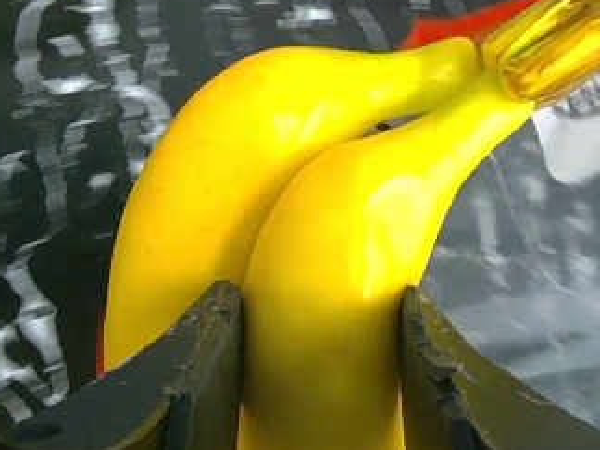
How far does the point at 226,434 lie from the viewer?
122 mm

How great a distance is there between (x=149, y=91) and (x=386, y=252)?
24.4 centimetres

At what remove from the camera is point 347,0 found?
0.432 metres

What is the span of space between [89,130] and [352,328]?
23.5cm

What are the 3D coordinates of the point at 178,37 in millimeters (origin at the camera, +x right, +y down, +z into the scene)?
(-62, -96, 372)

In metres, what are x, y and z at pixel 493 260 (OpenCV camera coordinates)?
(0.114, 0.021, 0.421)

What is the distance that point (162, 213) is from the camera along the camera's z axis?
155mm

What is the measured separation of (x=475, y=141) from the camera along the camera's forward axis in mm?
149

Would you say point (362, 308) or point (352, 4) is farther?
point (352, 4)

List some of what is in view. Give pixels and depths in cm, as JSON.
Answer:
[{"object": "bananas", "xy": [315, 247], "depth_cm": 13.8}]

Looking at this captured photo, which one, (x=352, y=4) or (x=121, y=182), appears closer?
(x=121, y=182)

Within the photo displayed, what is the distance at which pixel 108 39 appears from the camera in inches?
13.95

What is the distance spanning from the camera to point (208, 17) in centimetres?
38.4

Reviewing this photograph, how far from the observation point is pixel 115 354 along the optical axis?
0.515 ft

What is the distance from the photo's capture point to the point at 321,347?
5.37 inches

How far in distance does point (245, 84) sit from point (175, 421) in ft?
0.298

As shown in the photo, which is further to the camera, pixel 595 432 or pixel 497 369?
pixel 497 369

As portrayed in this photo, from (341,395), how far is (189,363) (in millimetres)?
43
